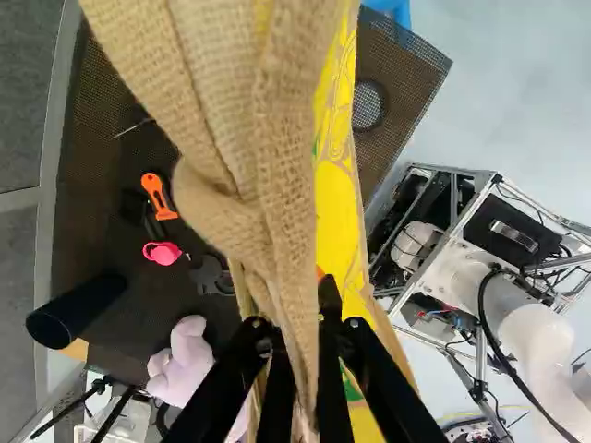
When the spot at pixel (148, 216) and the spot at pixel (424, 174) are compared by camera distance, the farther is the spot at pixel (424, 174).
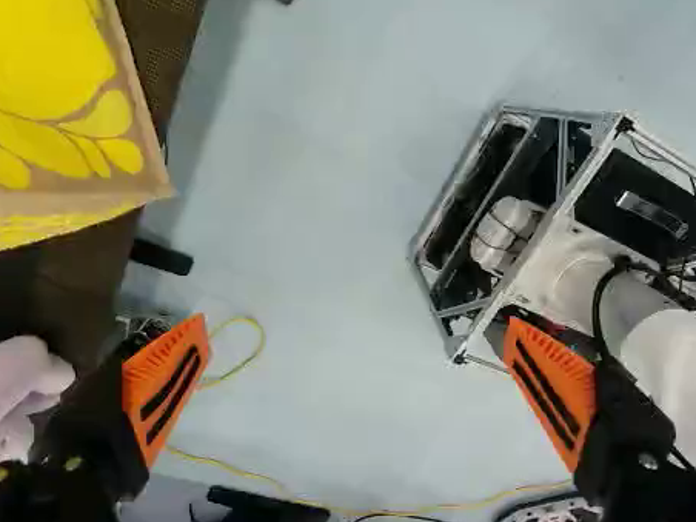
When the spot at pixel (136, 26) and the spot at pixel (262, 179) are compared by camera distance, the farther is the spot at pixel (262, 179).
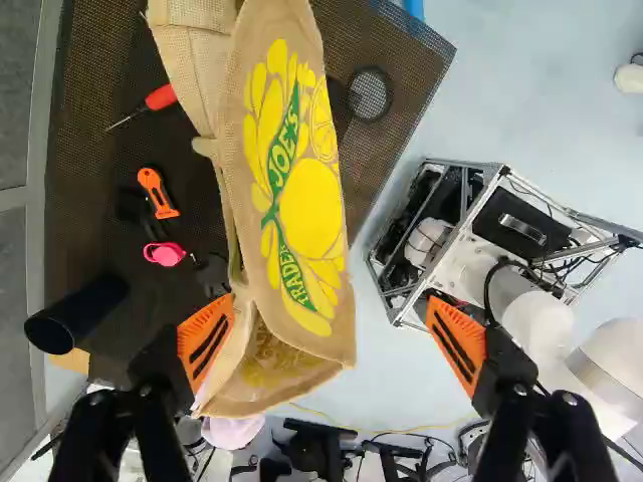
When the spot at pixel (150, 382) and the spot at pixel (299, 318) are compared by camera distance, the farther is the spot at pixel (299, 318).
